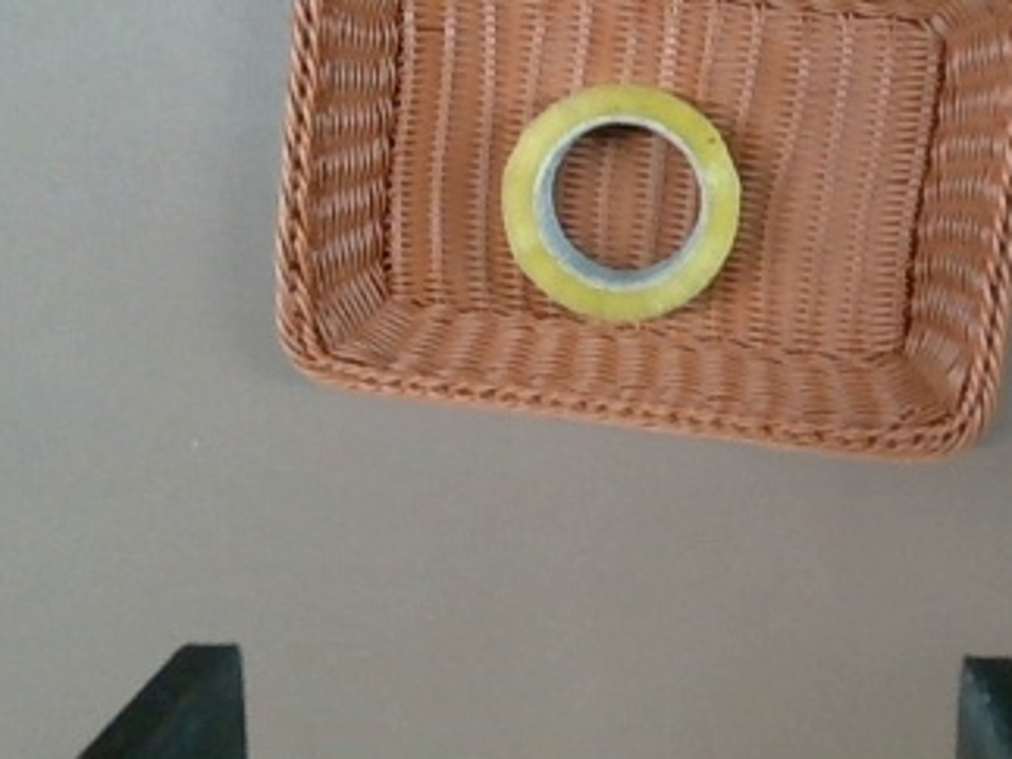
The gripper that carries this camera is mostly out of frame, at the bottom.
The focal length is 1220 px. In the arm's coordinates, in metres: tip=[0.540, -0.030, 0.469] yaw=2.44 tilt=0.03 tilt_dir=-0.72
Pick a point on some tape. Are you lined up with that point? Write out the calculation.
Tape: pixel (618, 296)
Going straight down, the gripper lands at: (690, 305)
Error right in the image ≈ -0.032 m
Error up in the image ≈ 0.011 m
Image right, in the arm's axes = (cos(yaw), sin(yaw)) = (cos(2.44), sin(2.44)) = (-0.764, 0.645)
Image up, in the arm's axes = (-sin(yaw), cos(yaw)) = (-0.645, -0.764)
Move = error right × image right + error up × image up = -0.032 × (-0.764, 0.645) + 0.011 × (-0.645, -0.764) = (0.017, -0.029) m
Goal = tip + move = (0.540, -0.030) + (0.017, -0.029) = (0.557, -0.059) m
Distance to move = √(0.017² + (-0.029)²) = 0.034 m
Lined up (within 0.02 m)? 0.034 ≥ 0.02, so no
